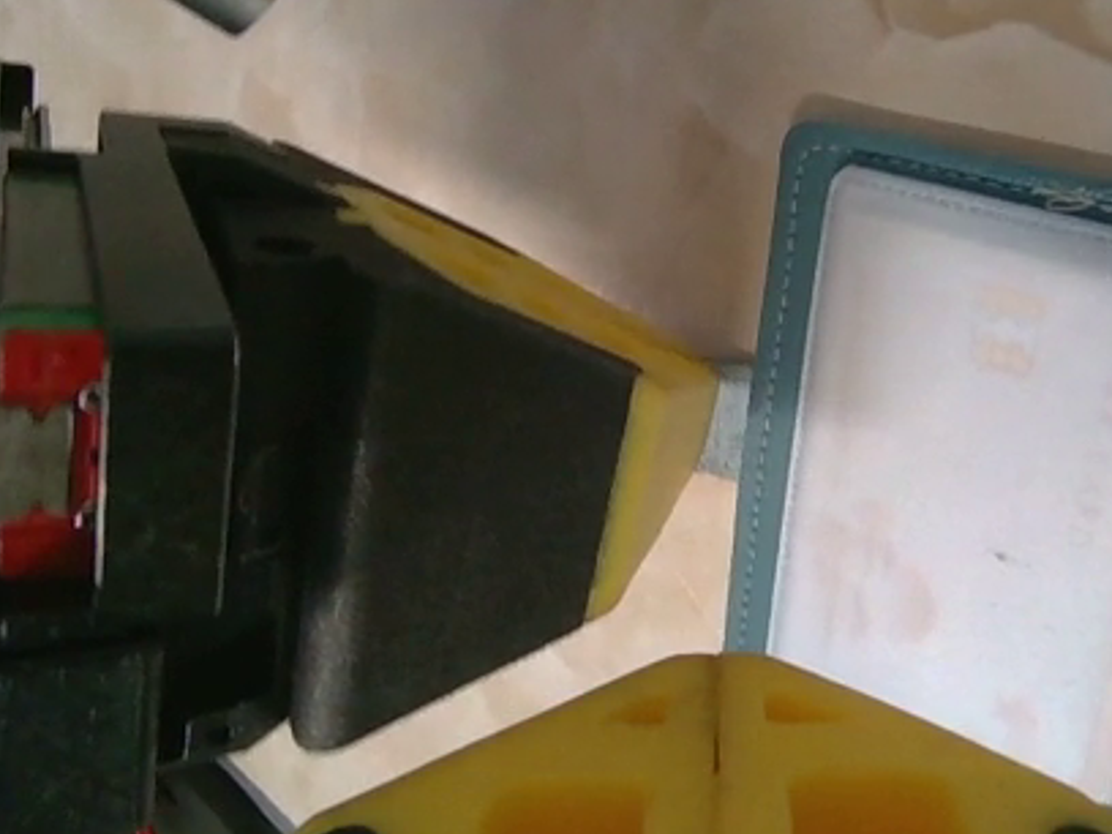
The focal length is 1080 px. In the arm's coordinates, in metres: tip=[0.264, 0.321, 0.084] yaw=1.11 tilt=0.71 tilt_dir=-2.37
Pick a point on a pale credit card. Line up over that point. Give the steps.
Pale credit card: at (1017, 483)
Spot straight below the gripper: (1020, 482)
Error right in the image ≈ 0.000 m
Error up in the image ≈ -0.001 m
Image right, in the arm's axes = (cos(yaw), sin(yaw)) = (cos(1.11), sin(1.11)) = (0.445, 0.896)
Image up, in the arm's axes = (-sin(yaw), cos(yaw)) = (-0.896, 0.445)
Move = error right · image right + error up · image up = 0.000 · (0.445, 0.896) + (-0.001) · (-0.896, 0.445) = (0.001, 0.000) m
New position = tip + move = (0.264, 0.321) + (0.001, 0.000) = (0.265, 0.321) m
Length of the move = √(0.001² + 0.000²) = 0.001 m
Lined up before the move (within 0.02 m)? 0.001 < 0.02, so yes
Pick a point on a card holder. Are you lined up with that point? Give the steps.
Card holder: at (775, 292)
Spot straight below the gripper: (1020, 482)
Error right in the image ≈ -0.043 m
Error up in the image ≈ 0.019 m
Image right, in the arm's axes = (cos(yaw), sin(yaw)) = (cos(1.11), sin(1.11)) = (0.445, 0.896)
Image up, in the arm's axes = (-sin(yaw), cos(yaw)) = (-0.896, 0.445)
Move = error right · image right + error up · image up = -0.043 · (0.445, 0.896) + 0.019 · (-0.896, 0.445) = (-0.036, -0.030) m
New position = tip + move = (0.264, 0.321) + (-0.036, -0.030) = (0.228, 0.291) m
Length of the move = √((-0.036)² + (-0.030)²) = 0.047 m
Lined up (within 0.02 m)? 0.047 ≥ 0.02, so no
